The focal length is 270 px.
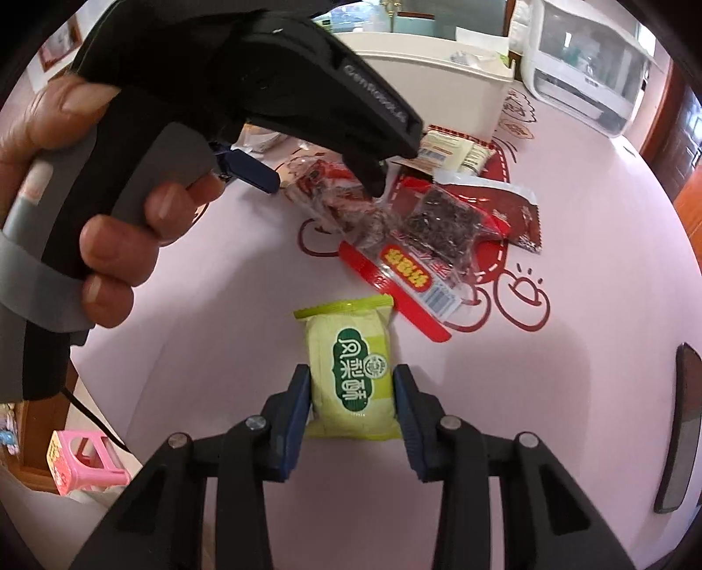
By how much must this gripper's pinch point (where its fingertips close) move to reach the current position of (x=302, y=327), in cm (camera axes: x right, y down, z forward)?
(-2.8, -2.2, 1.5)

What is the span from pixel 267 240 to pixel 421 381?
5.21 inches

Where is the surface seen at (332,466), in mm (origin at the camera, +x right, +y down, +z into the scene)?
(-9, 78, 111)

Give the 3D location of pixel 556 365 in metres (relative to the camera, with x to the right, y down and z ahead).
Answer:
(0.121, 0.037, 0.121)

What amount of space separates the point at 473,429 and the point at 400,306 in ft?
0.27

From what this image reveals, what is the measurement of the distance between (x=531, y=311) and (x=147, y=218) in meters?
0.19

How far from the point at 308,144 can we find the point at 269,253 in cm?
13.8

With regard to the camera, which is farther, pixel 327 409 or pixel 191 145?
pixel 327 409

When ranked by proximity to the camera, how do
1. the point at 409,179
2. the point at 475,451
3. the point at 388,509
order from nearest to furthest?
the point at 475,451 → the point at 388,509 → the point at 409,179

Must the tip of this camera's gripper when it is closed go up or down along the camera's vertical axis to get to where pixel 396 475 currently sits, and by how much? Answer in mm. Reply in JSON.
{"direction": "down", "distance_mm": 45}

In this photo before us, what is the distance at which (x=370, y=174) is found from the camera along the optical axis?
0.13 m

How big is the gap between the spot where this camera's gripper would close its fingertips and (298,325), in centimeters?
4.1

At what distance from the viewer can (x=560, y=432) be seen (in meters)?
0.10

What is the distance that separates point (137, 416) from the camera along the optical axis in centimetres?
12.3

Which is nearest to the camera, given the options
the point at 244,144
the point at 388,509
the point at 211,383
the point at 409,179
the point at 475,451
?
the point at 475,451

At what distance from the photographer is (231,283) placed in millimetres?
161

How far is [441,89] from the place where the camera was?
17.0 centimetres

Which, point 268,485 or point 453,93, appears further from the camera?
point 453,93

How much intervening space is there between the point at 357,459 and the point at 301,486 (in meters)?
0.03

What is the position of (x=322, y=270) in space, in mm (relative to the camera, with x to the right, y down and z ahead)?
(-18, -19, 160)

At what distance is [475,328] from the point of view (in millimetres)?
136

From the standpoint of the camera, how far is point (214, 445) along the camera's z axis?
67mm

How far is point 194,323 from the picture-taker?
150 mm

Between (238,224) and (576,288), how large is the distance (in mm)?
255

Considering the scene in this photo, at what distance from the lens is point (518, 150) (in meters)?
0.22

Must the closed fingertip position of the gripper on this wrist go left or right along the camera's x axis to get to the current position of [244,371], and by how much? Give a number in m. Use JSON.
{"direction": "left", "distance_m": 0.060}

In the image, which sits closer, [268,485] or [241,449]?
[241,449]
